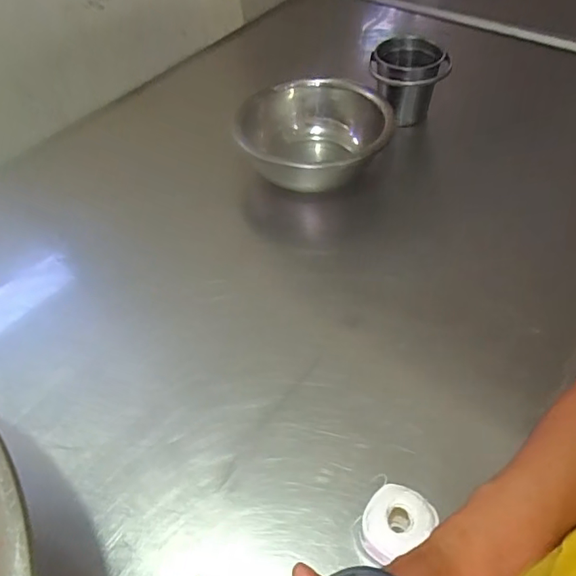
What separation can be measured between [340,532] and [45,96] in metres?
1.71

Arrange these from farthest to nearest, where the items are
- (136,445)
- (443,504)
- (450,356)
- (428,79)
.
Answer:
(428,79), (450,356), (136,445), (443,504)

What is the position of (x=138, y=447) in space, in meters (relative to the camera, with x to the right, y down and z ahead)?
(-0.192, 0.205, 0.653)

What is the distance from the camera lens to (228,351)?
2.418 ft

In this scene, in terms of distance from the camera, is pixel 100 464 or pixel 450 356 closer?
pixel 100 464

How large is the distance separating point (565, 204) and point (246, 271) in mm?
1417

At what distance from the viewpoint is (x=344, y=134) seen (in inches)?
41.36

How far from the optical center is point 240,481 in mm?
625

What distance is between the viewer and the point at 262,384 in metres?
0.70

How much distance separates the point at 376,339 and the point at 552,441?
36.2 centimetres

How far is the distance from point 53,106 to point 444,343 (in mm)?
1606

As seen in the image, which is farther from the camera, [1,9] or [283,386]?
[1,9]

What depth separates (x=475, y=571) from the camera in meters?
0.36

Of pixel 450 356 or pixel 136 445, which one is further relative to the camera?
pixel 450 356

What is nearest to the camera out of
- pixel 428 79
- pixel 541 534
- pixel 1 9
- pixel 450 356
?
pixel 541 534

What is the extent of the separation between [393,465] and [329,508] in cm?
9.4

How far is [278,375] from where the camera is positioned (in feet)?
2.32

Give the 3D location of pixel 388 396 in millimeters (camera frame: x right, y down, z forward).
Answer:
(135, 146, 685)

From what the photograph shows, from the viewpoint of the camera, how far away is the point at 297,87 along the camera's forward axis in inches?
38.66

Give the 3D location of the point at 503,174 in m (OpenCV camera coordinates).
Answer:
(0.687, -0.363, 1.621)

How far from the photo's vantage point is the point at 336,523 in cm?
58.6

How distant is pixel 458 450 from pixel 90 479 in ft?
1.50

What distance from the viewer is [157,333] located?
75.9 cm
